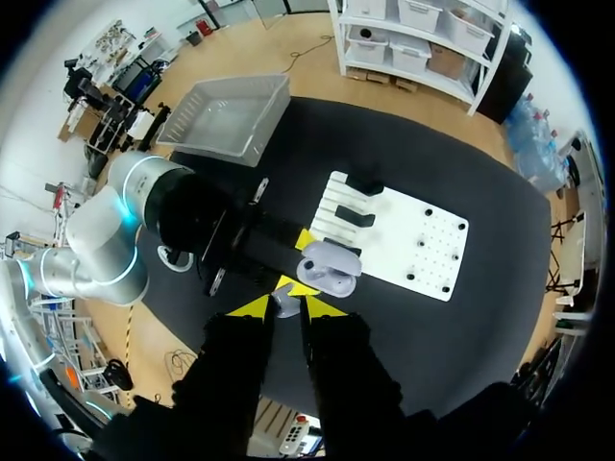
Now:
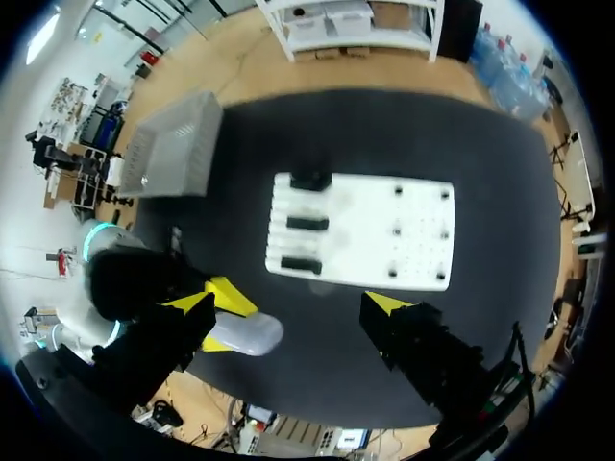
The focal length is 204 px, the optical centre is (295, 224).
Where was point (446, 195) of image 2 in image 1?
[462, 226]
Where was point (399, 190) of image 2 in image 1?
[429, 211]
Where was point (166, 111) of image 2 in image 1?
[234, 81]
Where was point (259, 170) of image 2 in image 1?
[314, 162]
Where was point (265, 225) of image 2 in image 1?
[313, 208]
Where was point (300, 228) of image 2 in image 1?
[343, 218]
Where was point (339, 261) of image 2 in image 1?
[370, 254]
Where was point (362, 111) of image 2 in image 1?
[413, 141]
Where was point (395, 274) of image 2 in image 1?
[412, 276]
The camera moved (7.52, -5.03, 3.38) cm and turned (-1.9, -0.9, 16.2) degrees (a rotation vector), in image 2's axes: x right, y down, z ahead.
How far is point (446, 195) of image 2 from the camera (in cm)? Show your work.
Match in image 1: (462, 226)
Lens distortion: too large to triangulate
Depth by eye ~ 24.7 cm
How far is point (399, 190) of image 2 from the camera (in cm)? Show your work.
Match in image 1: (429, 211)
Lens distortion: too large to triangulate
Depth by eye ~ 27.3 cm
